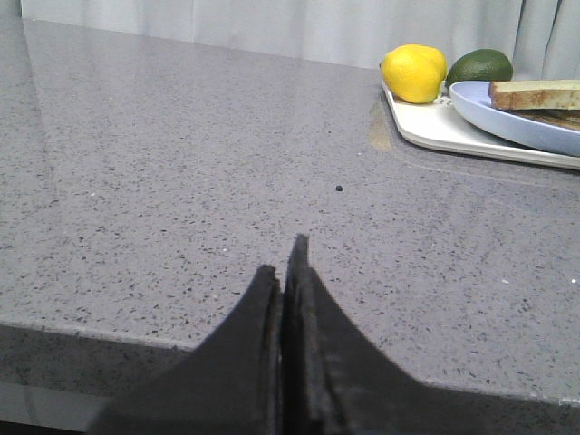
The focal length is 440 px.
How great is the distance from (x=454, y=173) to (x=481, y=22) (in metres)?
0.452

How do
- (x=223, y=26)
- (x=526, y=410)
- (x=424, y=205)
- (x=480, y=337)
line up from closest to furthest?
(x=526, y=410), (x=480, y=337), (x=424, y=205), (x=223, y=26)

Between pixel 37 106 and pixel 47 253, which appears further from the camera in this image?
pixel 37 106

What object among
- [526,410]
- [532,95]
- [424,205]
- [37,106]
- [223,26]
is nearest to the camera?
[526,410]

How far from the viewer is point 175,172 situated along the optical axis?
1.068 feet

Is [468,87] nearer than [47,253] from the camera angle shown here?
No

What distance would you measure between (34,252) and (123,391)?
0.087 metres

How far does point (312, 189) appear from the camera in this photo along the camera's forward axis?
0.327m

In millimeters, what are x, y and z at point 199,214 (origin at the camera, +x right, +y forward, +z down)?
(-57, 278, 11)

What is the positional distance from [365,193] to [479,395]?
6.70 inches

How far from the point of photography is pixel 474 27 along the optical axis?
0.721 m

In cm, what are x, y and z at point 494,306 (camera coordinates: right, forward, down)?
(10.6, 23.3, 5.7)

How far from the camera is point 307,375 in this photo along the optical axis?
0.074 metres

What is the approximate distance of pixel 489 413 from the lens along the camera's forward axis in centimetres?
18.6

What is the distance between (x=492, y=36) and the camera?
721mm

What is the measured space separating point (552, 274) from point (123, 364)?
0.789 ft

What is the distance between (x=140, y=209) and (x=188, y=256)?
5.7 cm

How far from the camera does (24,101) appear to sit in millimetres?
416

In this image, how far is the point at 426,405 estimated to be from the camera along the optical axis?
62 millimetres

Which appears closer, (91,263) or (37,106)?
(91,263)

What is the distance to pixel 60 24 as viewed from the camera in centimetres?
75.4

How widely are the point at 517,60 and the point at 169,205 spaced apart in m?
0.673

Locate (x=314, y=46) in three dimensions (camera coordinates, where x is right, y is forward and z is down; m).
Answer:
(0.039, 0.747, -0.252)
